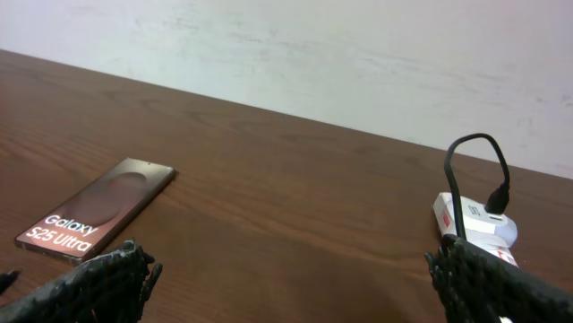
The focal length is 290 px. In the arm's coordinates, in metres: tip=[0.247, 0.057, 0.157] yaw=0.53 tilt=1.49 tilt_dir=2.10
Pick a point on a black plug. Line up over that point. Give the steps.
Black plug: at (497, 199)
Where the gripper would land: below the image
Offset right in the image ≈ 0.238 m
Offset up in the image ≈ 0.187 m
Image right, in the arm's axes = (cos(yaw), sin(yaw)) = (cos(0.53), sin(0.53)) = (0.863, 0.506)
Image up, in the arm's axes = (-sin(yaw), cos(yaw)) = (-0.506, 0.863)
Move = offset right × image right + offset up × image up = 0.238 × (0.863, 0.506) + 0.187 × (-0.506, 0.863) = (0.111, 0.282) m
Goal = tip + move = (0.247, 0.057) + (0.111, 0.282) = (0.358, 0.339) m
Distance to move = √(0.111² + 0.282²) = 0.303 m
Lined up before the move (within 0.02 m)? 0.303 ≥ 0.02, so no
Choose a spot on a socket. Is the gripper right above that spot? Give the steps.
Socket: at (470, 220)
Where the gripper would land: below the image
Offset right in the image ≈ 0.207 m
Offset up in the image ≈ 0.171 m
Image right, in the arm's axes = (cos(yaw), sin(yaw)) = (cos(0.53), sin(0.53)) = (0.863, 0.506)
Image up, in the arm's axes = (-sin(yaw), cos(yaw)) = (-0.506, 0.863)
Move = offset right × image right + offset up × image up = 0.207 × (0.863, 0.506) + 0.171 × (-0.506, 0.863) = (0.092, 0.252) m
Goal = tip + move = (0.247, 0.057) + (0.092, 0.252) = (0.339, 0.309) m
Distance to move = √(0.092² + 0.252²) = 0.268 m
Lined up (within 0.02 m)? 0.268 ≥ 0.02, so no
